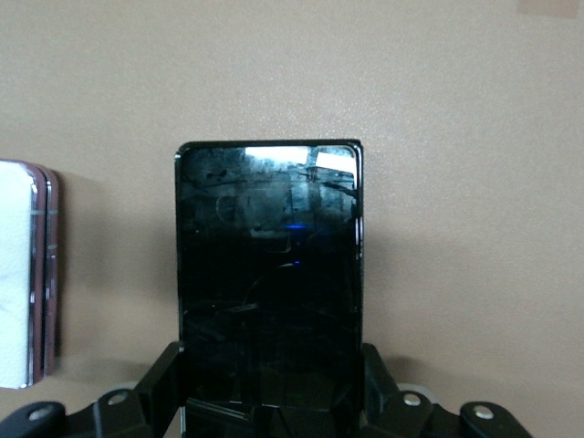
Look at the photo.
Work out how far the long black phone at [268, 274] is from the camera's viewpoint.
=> 132 mm
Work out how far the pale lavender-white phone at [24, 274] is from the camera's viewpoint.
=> 128 mm
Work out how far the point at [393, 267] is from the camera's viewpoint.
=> 144 mm
